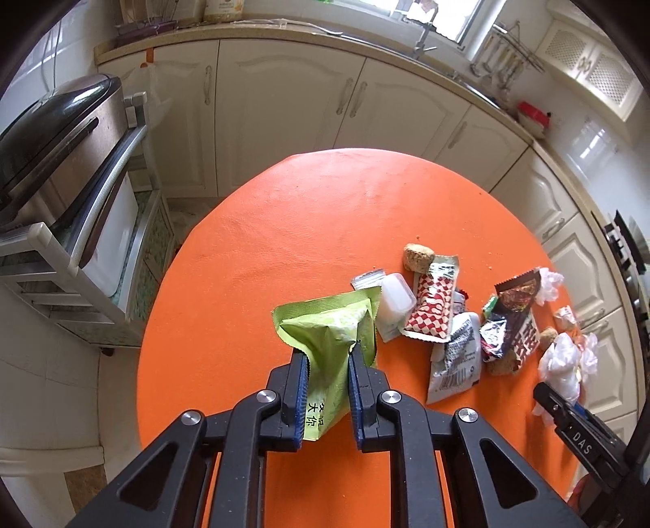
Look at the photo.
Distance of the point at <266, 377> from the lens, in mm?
Roughly 159 millimeters from the viewpoint.
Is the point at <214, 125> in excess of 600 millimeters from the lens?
Yes
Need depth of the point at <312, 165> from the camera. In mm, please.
About 274 millimeters.
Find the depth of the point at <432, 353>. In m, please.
0.182 meters.
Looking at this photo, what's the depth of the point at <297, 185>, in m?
About 0.251 meters.
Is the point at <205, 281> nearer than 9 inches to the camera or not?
Yes
